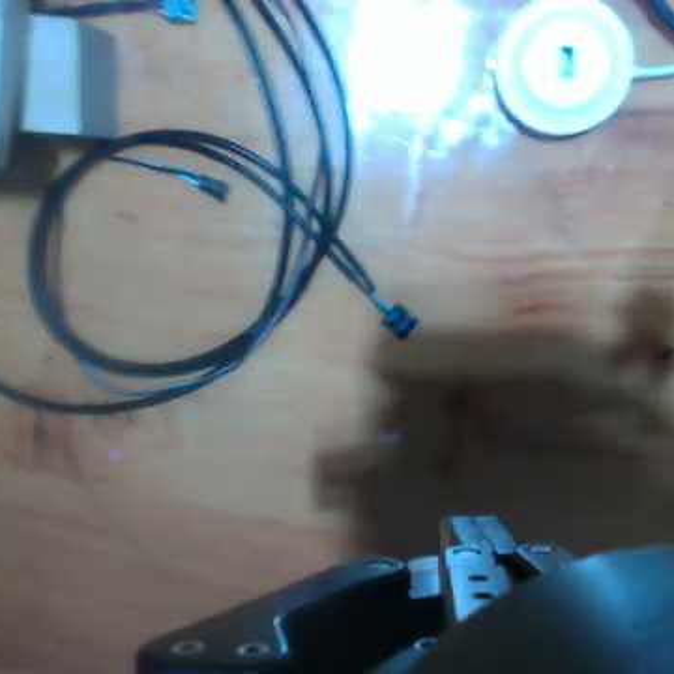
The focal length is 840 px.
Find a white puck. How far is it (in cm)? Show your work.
Pixel: (566, 49)
Opposite edges: (495, 68), (633, 68)
Size in pixels = 633 − 495 = 138 px
Real size ≈ 6.0 cm
Distance from the camera = focal length × real size ÷ size in pixels = 840 × 6.0 ÷ 138 = 36.5 cm
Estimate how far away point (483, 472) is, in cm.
43.1
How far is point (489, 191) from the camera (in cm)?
40.6
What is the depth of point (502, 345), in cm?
41.9
